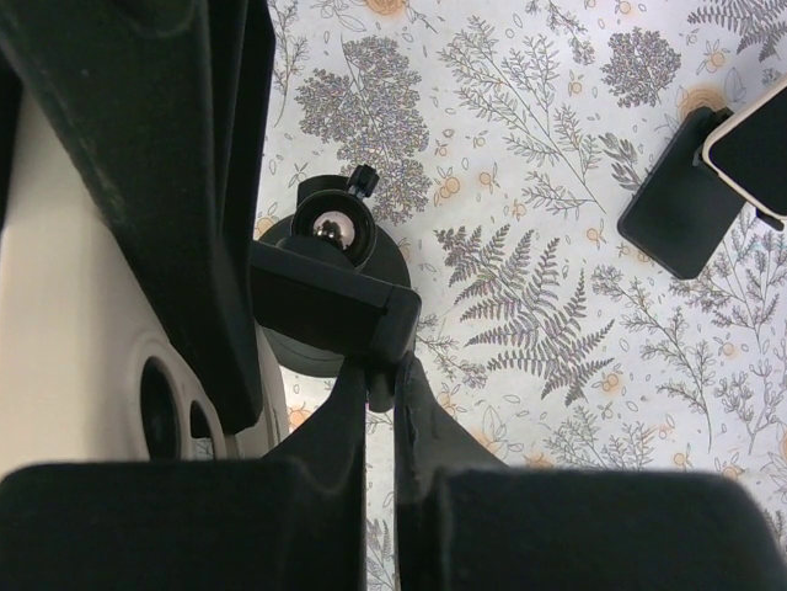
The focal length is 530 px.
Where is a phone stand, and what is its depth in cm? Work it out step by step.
Position in the image: (684, 206)
Edge pixels: (657, 163), (736, 215)
Apparent span = sqrt((736 - 657)^2 + (215 - 163)^2) = 95 px
Real span: about 7.1 cm
Depth = focal length * real span / apparent span = 530 * 7.1 / 95 = 39.6 cm
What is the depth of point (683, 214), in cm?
38.4
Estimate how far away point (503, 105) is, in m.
0.380
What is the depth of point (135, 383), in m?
0.062
